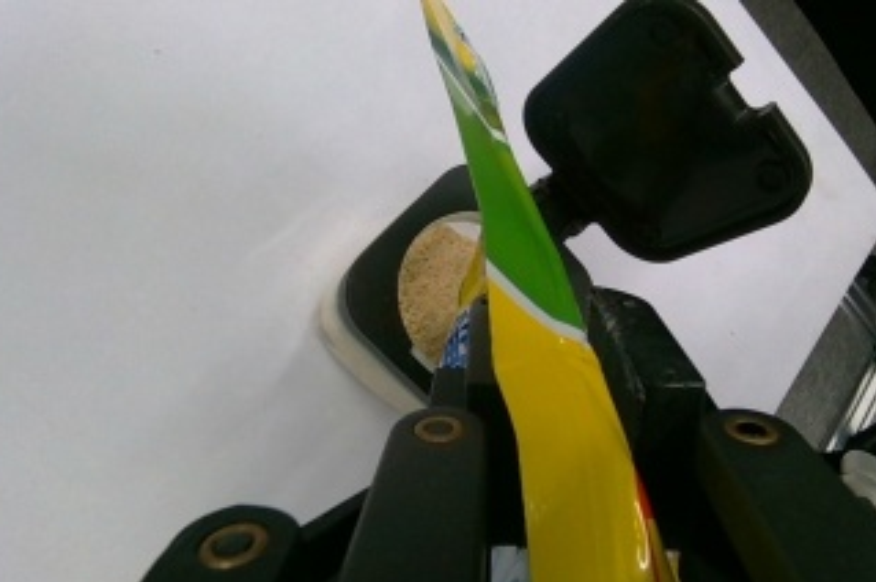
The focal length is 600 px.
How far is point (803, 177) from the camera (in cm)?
15.5
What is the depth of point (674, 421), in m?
0.083
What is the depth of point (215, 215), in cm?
24.2
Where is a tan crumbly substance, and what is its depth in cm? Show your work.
Pixel: (438, 256)
Edge pixels: (414, 343), (446, 227)
Size in the image = sqrt((446 - 414)**2 + (343 - 227)**2) = 120 px
Actual size ~ 4.0 cm
Distance from the camera = focal length * actual size / size in the image = 600 * 4.0 / 120 = 20.0 cm
